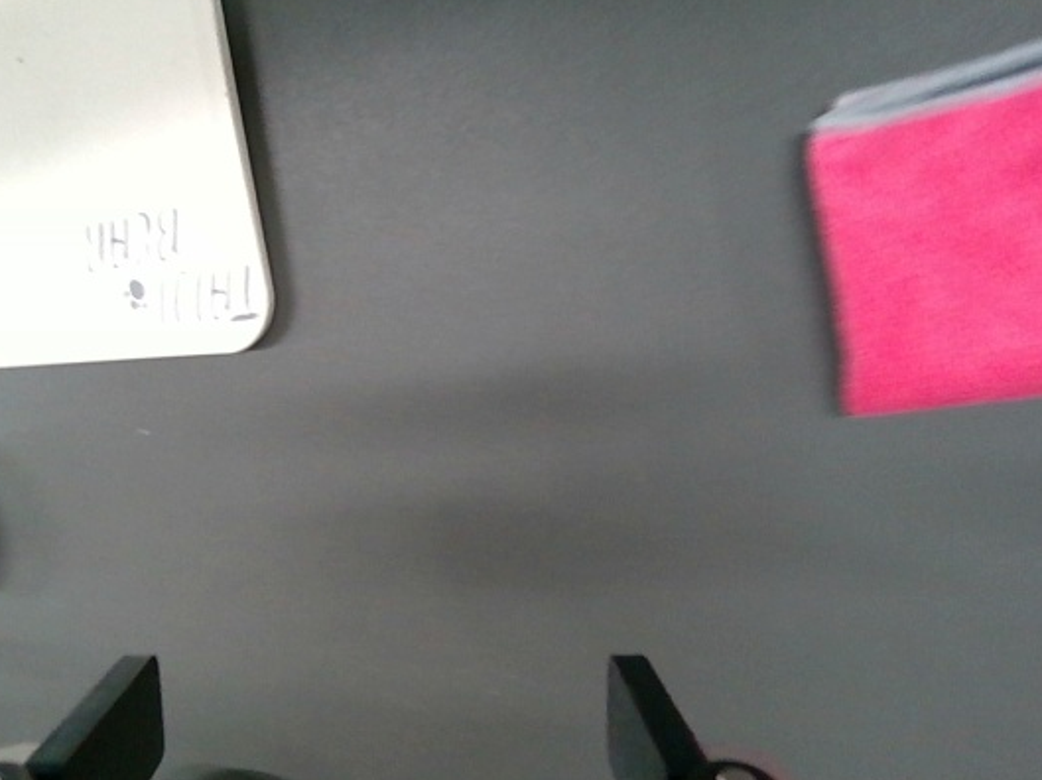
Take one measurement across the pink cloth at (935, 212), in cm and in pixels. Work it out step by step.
Physical size ≈ 10.9 cm
Edges: (923, 104), (957, 402)
Size in the image = √((957 − 923)² + (402 − 104)²) = 300 px
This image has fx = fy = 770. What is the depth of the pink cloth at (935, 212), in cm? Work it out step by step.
Distance = focal length × physical size ÷ size in the image = 770 × 10.9 ÷ 300 = 28.0 cm
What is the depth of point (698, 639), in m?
0.37
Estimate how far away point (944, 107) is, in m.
0.26
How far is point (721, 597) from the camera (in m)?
0.36
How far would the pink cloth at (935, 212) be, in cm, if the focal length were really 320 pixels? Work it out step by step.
Distance = focal length × physical size ÷ size in the image = 320 × 10.9 ÷ 300 = 11.6 cm
